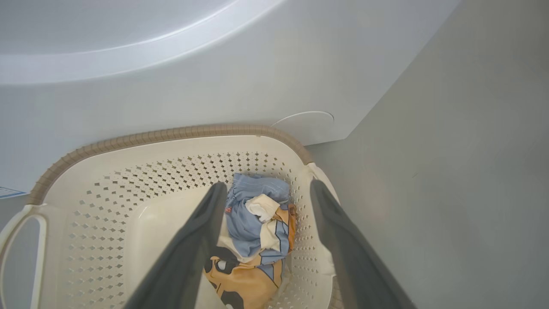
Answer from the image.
Depth of the clothes seen at (x=250, y=217) from the viewer? A rough figure will do. Reply in plain English. Answer: Looking through the camera, the clothes seen at (x=250, y=217) is about 10 inches away.
Of the point at (x=93, y=270) and the point at (x=247, y=91), is the latter farther from the camera? True or false? Answer: False.
the depth at the point at (x=404, y=167)? A rough figure will do. Reply in plain English. Answer: The depth of the point at (x=404, y=167) is 15 inches.
Can you tell how far the point at (x=276, y=284) is from the camera? A rough figure will do. Reply in plain English. Answer: The point at (x=276, y=284) is at a depth of 10 inches.
is the point at (x=104, y=289) closer than 20 inches to the camera
True or false? Answer: True.
i need the depth for the point at (x=48, y=271)
A rough figure will do. Reply in plain English. Answer: From the lens, the point at (x=48, y=271) is about 7 inches away.
